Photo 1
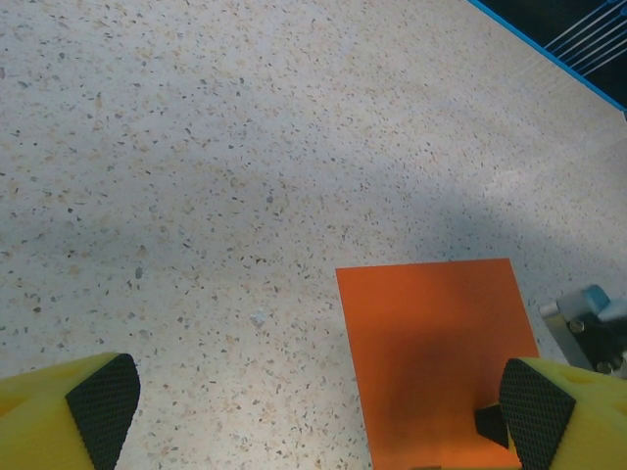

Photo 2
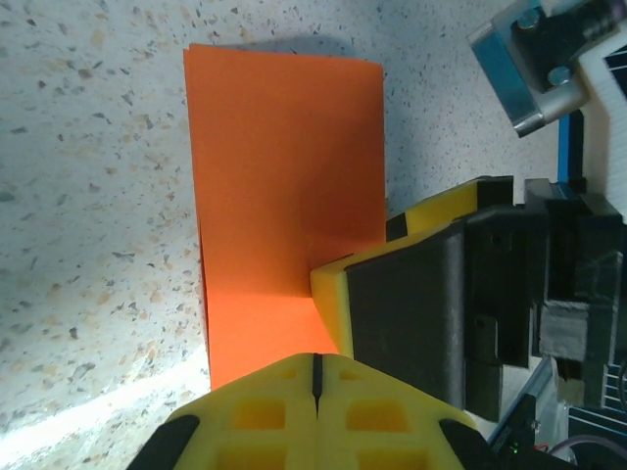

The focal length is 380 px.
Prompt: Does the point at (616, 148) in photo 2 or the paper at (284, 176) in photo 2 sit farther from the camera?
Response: The paper at (284, 176) in photo 2

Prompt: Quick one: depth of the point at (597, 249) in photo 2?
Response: 0.098m

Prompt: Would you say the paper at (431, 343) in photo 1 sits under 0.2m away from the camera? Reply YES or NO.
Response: NO

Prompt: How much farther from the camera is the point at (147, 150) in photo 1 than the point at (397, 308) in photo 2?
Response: 0.086m

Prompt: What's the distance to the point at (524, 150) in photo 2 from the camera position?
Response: 0.394m

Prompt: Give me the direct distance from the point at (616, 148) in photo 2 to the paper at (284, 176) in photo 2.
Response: 0.109m

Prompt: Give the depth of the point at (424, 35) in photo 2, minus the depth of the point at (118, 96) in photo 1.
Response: 0.037m

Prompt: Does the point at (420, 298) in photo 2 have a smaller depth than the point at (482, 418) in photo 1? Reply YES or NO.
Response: YES

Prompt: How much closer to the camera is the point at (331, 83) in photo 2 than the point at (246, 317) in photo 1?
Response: 0.041m

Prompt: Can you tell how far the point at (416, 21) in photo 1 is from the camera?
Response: 0.392m

